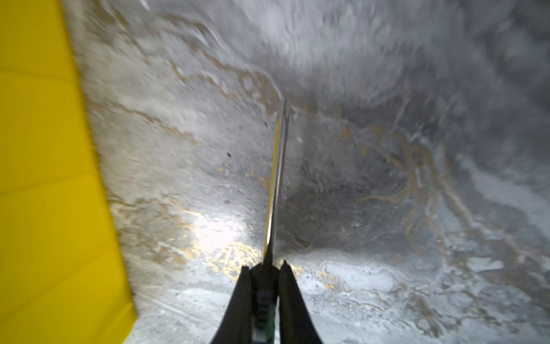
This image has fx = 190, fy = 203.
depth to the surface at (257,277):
8.6 cm
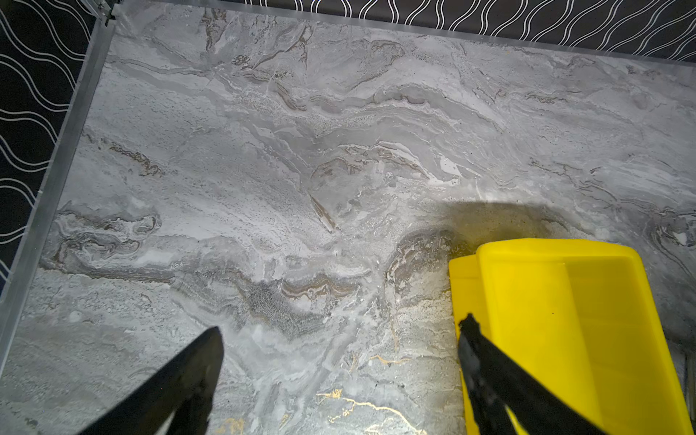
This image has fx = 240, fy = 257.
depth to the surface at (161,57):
33.9 cm
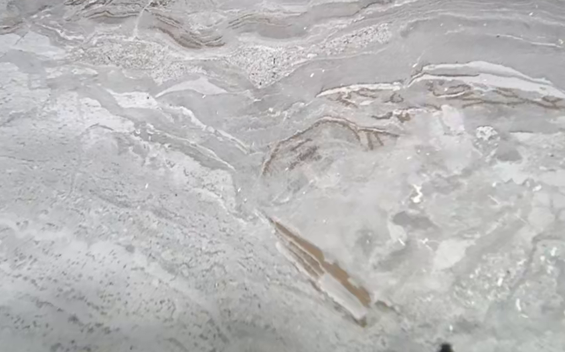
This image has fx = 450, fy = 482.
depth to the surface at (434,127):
22.8 cm
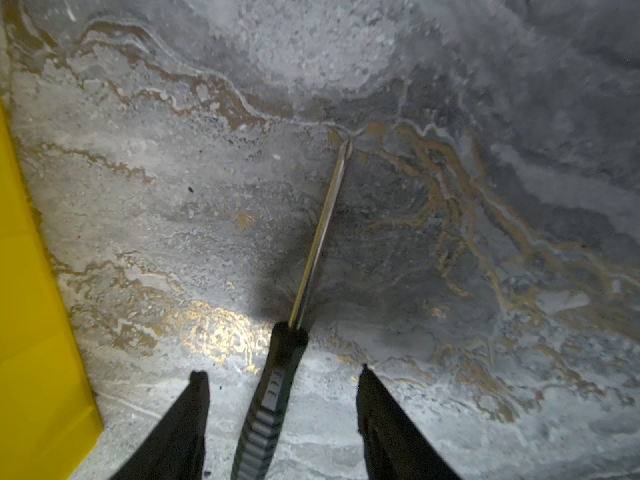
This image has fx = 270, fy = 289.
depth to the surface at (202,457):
8.3 cm
